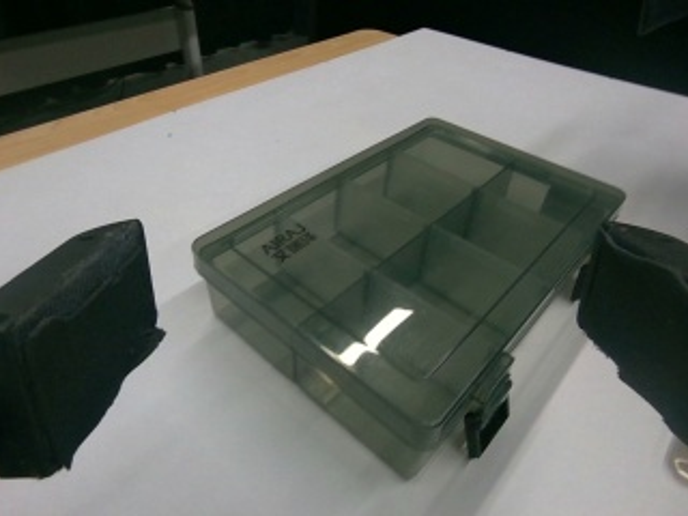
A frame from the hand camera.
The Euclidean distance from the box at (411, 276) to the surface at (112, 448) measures sixteen centimetres.
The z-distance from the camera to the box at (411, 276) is twenty-five centimetres.
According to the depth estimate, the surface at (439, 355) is seventeen centimetres from the camera.
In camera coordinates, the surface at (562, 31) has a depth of ninety-three centimetres.
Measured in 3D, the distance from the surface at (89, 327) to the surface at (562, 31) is one hundred nine centimetres.
